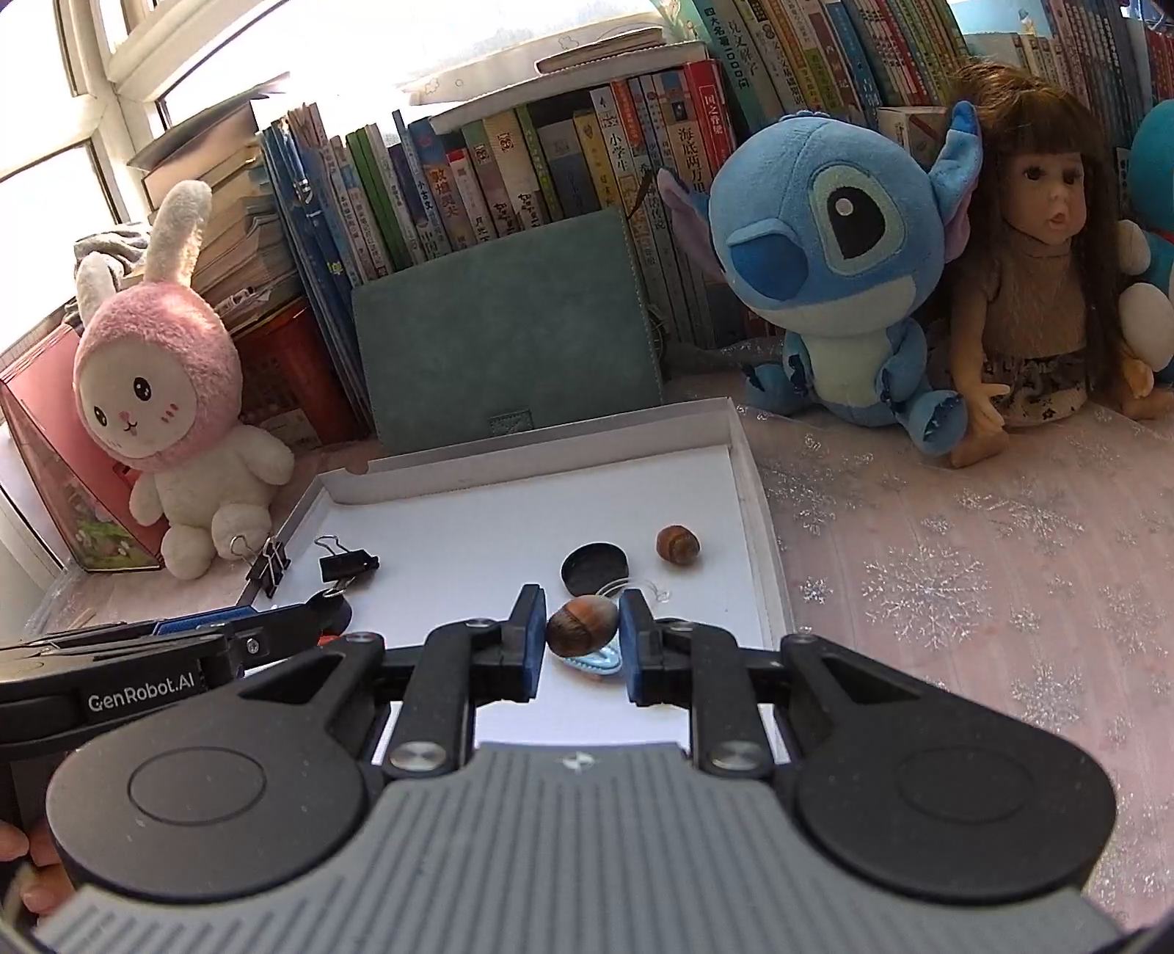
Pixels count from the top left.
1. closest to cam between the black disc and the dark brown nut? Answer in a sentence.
The closer one is the dark brown nut.
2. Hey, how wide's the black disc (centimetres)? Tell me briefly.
Around 3.4 cm, I'd say.
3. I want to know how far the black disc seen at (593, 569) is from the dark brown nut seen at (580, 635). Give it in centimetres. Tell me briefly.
13.2 cm or so.
